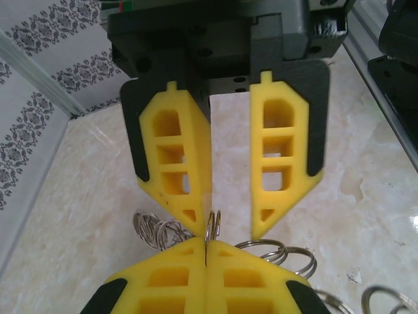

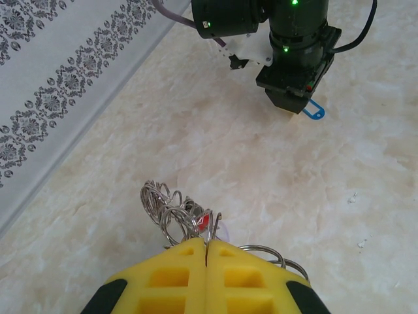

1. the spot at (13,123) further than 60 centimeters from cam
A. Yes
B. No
B. No
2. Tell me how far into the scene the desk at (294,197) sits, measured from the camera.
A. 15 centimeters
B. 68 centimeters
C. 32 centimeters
C. 32 centimeters
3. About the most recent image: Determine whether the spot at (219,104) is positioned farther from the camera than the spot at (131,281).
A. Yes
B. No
A. Yes
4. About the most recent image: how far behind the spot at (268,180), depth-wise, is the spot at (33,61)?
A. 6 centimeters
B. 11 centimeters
B. 11 centimeters
